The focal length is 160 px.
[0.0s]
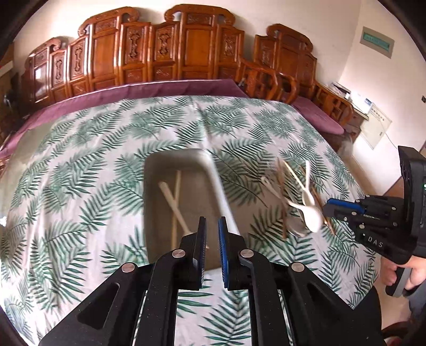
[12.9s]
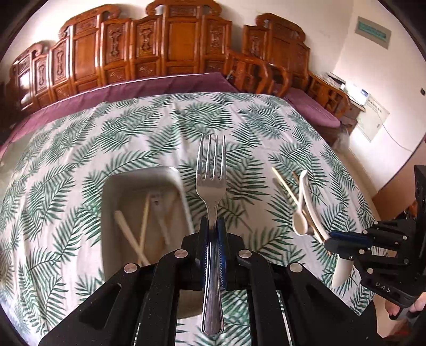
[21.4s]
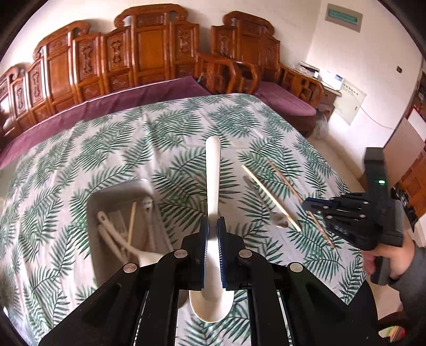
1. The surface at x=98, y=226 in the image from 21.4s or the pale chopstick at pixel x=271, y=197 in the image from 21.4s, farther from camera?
The pale chopstick at pixel x=271, y=197 in the image from 21.4s
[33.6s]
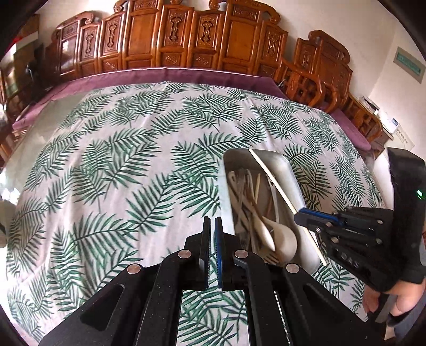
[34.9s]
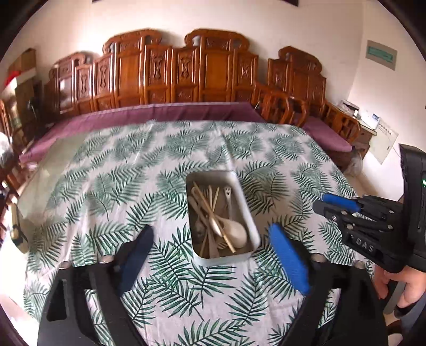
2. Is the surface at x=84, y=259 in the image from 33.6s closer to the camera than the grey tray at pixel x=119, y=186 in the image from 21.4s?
Yes
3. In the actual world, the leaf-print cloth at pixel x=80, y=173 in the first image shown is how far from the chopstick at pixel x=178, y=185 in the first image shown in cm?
24.3 centimetres
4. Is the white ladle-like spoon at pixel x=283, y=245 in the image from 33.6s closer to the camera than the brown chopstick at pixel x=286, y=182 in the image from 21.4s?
Yes
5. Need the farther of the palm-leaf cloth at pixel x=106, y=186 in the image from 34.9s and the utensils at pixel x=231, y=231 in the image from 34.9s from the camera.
The palm-leaf cloth
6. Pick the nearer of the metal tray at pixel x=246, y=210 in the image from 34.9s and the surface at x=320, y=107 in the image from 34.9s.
The metal tray at pixel x=246, y=210 in the image from 34.9s
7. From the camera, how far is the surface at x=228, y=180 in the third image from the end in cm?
34.5 centimetres
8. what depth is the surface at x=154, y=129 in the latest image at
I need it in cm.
61.9 centimetres
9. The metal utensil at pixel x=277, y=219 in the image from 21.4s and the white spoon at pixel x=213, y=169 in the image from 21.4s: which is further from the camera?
The metal utensil
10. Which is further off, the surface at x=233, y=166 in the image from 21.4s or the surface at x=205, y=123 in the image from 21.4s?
The surface at x=205, y=123 in the image from 21.4s
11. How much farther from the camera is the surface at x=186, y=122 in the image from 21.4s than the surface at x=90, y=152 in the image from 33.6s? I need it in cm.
18.8 centimetres
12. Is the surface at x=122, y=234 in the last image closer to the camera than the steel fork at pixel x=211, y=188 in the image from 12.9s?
No
